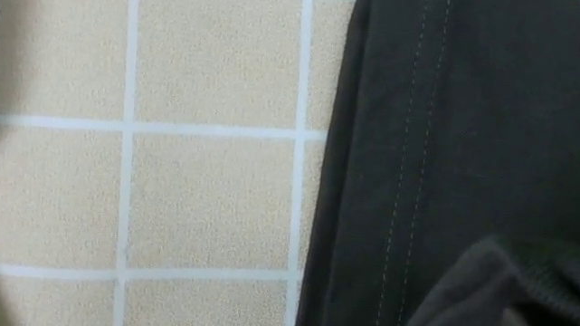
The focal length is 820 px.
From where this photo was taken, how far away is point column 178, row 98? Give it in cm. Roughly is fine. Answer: 22 cm
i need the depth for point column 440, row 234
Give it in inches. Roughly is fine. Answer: 9 in
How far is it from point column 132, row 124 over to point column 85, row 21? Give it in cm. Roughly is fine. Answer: 3 cm
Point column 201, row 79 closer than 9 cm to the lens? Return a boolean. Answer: false
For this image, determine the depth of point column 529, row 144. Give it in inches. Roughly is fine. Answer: 9 in
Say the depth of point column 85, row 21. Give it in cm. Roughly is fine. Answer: 21 cm
